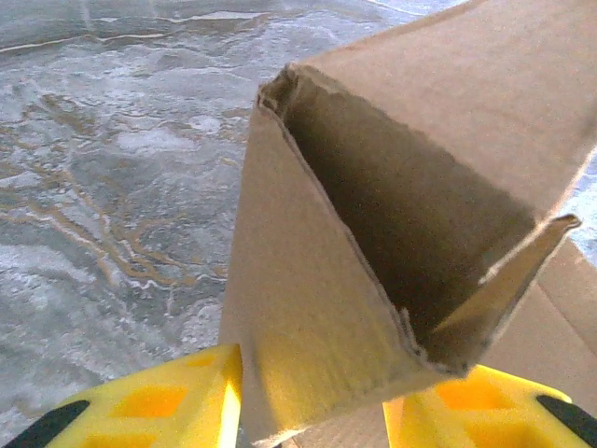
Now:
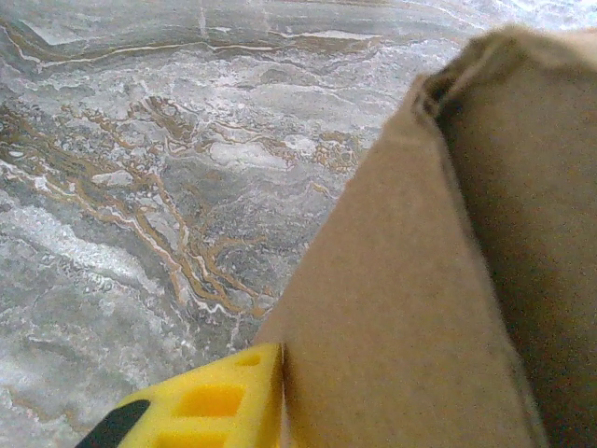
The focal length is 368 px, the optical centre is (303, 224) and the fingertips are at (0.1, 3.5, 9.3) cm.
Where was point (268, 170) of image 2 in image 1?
[177, 152]
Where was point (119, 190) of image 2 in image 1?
[29, 191]
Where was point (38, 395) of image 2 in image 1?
out of view
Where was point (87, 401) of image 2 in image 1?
[36, 389]
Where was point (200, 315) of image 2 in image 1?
[134, 293]
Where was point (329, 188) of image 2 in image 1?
[238, 160]
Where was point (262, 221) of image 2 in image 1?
[180, 199]
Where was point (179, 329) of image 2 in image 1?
[116, 309]
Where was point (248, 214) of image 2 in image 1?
[165, 195]
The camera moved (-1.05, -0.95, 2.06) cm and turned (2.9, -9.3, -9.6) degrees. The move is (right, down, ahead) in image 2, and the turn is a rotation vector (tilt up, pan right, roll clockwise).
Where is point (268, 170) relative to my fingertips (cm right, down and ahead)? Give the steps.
Match in image 1: (177, 152)
Lens distortion: small
Without the rotation = (177, 152) rotated by (-2.9, 9.3, 9.6) degrees = (253, 159)
Parallax in x = 253 - 268 = -15 px
Pixels from centre = 253 - 303 = -50 px
Depth = (focal length · move right - pixels from centre · move ahead) / parallax = (368 · (-1.05) - (-50) · 2.06) / (-15) = (-386.4 - (-103)) / (-15) = -283.4 / (-15) = 18.9 cm
Right of the camera = (x - centre x) · depth / focal length = (268 - 303) · 18.9 / 368 = -1.8 cm
Down from the camera = (y - centre y) · depth / focal length = (170 - 224) · 18.9 / 368 = -2.8 cm
From the fingertips = (right, down, depth) - fingertips = (-1.8, -2.8, 18.9) - (0.1, 3.5, 9.3) = (-1.9, -6.3, 9.6) cm
Would closing now pinch that exact spot? no
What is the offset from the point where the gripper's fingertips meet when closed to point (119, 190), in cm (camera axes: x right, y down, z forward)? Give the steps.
Match in image 1: (29, 191)
Lens distortion: small, but the parallax is too slight for a reliable depth
Depth ≈ 16.4 cm
Right of the camera = (x - centre x) · depth / focal length = (119 - 303) · 16.4 / 368 = -8.2 cm
Down from the camera = (y - centre y) · depth / focal length = (190 - 224) · 16.4 / 368 = -1.5 cm
From the fingertips = (right, down, depth) - fingertips = (-8.2, -1.5, 16.4) - (0.1, 3.5, 9.3) = (-8.3, -5.0, 7.1) cm
Would closing now pinch that exact spot? no
